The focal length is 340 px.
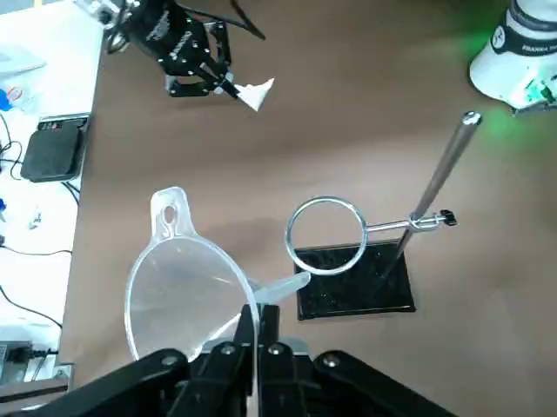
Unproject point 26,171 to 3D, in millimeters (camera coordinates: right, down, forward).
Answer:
(-632, -104, 834)

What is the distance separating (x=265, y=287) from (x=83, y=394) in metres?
0.123

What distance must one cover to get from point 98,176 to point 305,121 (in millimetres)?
513

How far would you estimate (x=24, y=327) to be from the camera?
715 mm

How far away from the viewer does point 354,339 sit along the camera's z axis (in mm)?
595

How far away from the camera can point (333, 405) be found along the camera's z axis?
0.328 ft

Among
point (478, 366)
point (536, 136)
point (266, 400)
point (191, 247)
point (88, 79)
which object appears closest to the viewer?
point (266, 400)

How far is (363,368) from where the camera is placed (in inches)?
3.90

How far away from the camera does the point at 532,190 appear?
0.627 metres

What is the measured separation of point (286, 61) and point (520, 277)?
0.681m

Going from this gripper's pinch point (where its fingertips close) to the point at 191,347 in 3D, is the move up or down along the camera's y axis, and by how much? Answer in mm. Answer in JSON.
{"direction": "down", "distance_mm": 33}

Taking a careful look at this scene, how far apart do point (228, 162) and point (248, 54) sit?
31.3 centimetres

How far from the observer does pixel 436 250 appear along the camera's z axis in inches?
24.45

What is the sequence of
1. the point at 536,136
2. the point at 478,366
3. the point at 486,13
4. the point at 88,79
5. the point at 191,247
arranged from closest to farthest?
the point at 191,247 → the point at 478,366 → the point at 536,136 → the point at 486,13 → the point at 88,79

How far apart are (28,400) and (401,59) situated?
1.002 meters

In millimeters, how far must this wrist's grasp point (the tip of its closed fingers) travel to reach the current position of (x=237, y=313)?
72

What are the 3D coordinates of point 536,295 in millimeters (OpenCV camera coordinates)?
(435, 140, 567)

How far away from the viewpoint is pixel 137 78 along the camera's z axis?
905mm

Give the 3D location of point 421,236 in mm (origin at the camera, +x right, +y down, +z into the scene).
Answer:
(267, 44, 634)

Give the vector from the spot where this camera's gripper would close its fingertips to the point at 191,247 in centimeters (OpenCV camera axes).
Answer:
(-4.4, -3.1, 4.3)

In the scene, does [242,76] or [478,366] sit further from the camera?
[242,76]

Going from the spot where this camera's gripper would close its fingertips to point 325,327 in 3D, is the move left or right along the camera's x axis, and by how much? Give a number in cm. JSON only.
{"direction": "right", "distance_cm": 9.1}

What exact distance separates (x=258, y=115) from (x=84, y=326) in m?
0.590

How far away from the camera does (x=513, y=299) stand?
571 millimetres

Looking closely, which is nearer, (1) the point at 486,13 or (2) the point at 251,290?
(2) the point at 251,290

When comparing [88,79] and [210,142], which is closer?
[210,142]

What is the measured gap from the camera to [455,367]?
1.812ft
